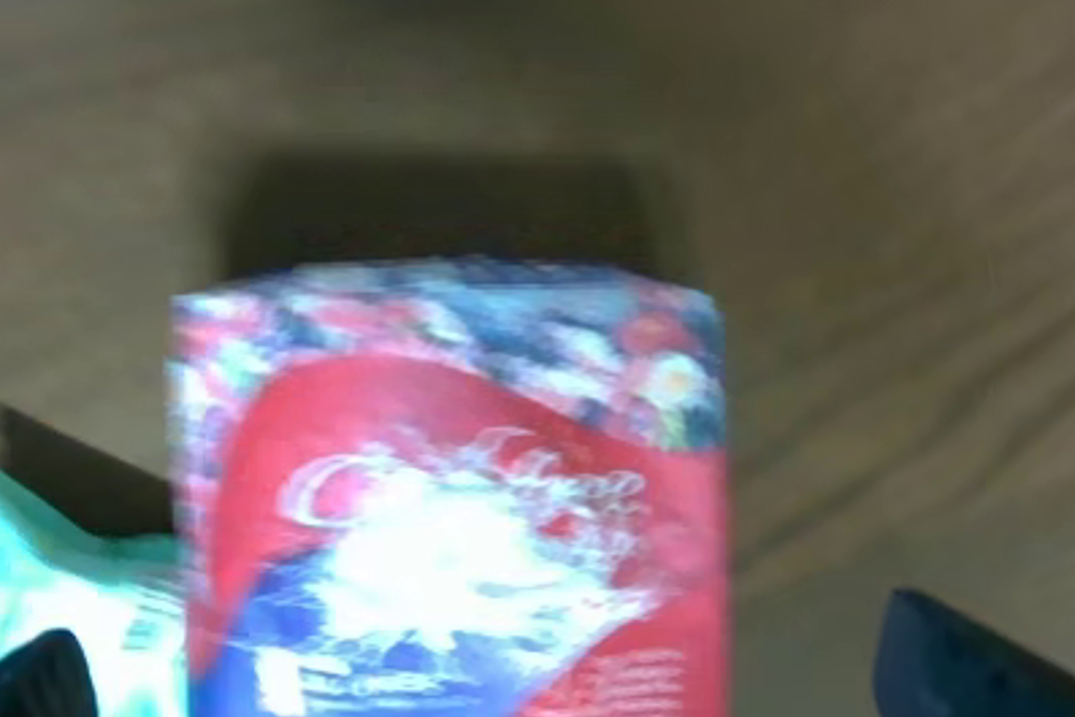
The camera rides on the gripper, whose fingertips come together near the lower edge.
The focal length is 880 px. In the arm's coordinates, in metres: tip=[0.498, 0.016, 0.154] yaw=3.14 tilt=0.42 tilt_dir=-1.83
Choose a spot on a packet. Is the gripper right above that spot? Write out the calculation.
Packet: pixel (450, 418)
Where the gripper would land: (416, 535)
Error right in the picture ≈ 0.007 m
Error up in the picture ≈ 0.022 m
Picture right, in the arm's axes = (cos(yaw), sin(yaw)) = (cos(3.14), sin(3.14)) = (-1.000, 0.002)
Picture up, in the arm's axes = (-sin(yaw), cos(yaw)) = (-0.002, -1.000)
Move = error right × picture right + error up × picture up = 0.007 × (-1.000, 0.002) + 0.022 × (-0.002, -1.000) = (-0.007, -0.022) m
Target = tip + move = (0.498, 0.016) + (-0.007, -0.022) = (0.491, -0.006) m
Distance to move = √((-0.007)² + (-0.022)²) = 0.023 m
Lined up (within 0.02 m)? 0.023 ≥ 0.02, so no
